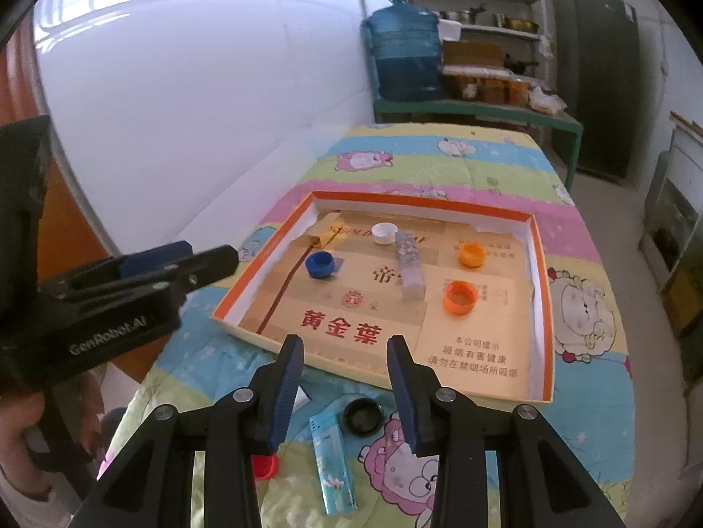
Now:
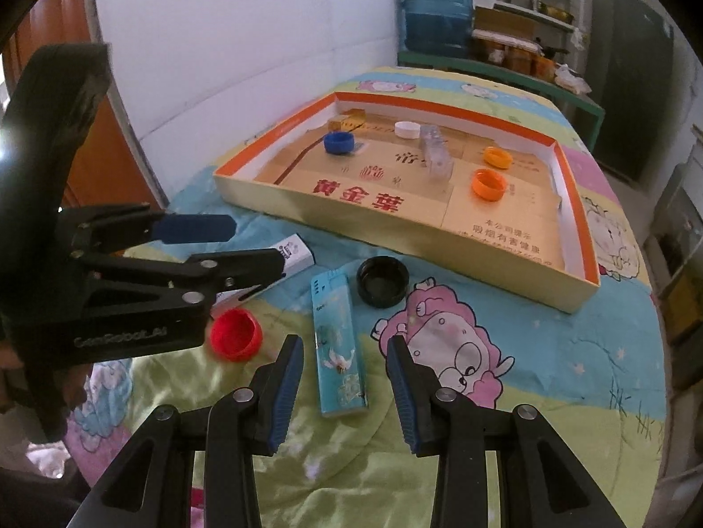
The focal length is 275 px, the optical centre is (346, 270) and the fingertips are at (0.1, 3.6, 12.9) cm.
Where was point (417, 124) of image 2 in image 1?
[393, 226]
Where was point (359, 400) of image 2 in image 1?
[351, 506]
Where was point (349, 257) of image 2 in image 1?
[337, 394]
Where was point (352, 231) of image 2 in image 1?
[338, 369]
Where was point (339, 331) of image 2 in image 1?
[333, 461]
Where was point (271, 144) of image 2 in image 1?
[259, 267]
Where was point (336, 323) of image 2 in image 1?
[331, 455]
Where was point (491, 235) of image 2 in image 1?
[460, 353]
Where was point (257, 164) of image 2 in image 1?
[249, 293]
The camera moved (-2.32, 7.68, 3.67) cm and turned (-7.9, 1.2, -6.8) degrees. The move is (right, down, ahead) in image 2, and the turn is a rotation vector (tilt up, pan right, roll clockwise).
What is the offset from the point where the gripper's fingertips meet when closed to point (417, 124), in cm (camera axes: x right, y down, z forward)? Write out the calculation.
In image 1: (393, 226)
Lens distortion: too large to triangulate
Depth ≈ 27.4 cm
Right of the camera ≈ 8.0 cm
Down from the camera ≈ -16.6 cm
From the fingertips = (right, down, depth) - fingertips = (8.0, -16.6, 27.4) - (0.1, 3.6, 12.9) = (7.9, -20.2, 14.5) cm
Between the fingers? no
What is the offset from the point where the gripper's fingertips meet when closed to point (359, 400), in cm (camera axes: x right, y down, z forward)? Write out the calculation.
In image 1: (351, 506)
Lens distortion: too large to triangulate
Depth ≈ 11.5 cm
Right of the camera ≈ 0.6 cm
Down from the camera ≈ 5.9 cm
From the fingertips = (right, down, depth) - fingertips = (0.6, 5.9, 11.5) - (0.1, 3.6, 12.9) = (0.5, 2.3, -1.4) cm
Between the fingers? maybe
